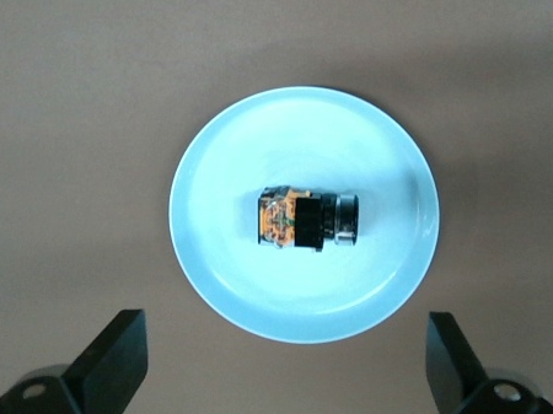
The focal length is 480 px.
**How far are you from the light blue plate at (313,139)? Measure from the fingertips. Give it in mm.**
~182 mm

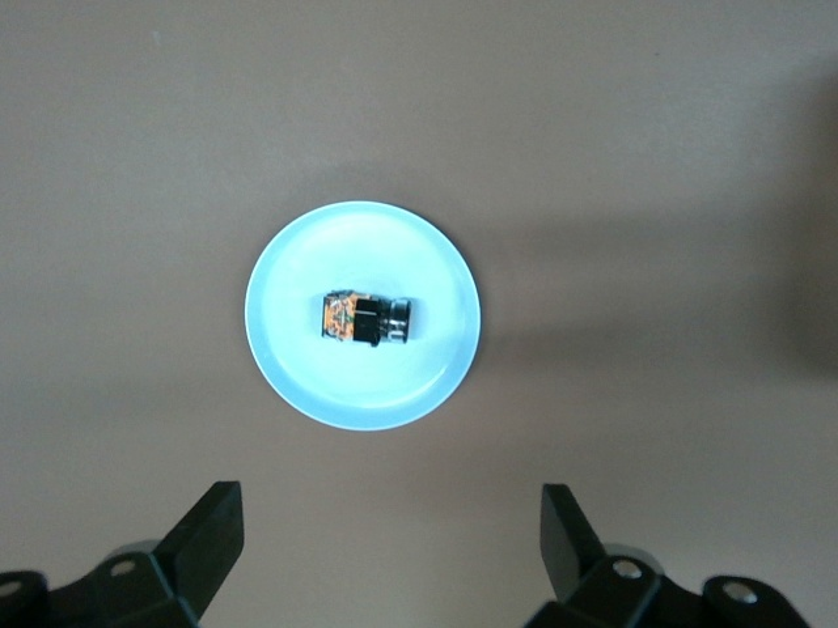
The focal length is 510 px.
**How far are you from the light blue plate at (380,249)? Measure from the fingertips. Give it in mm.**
~265 mm

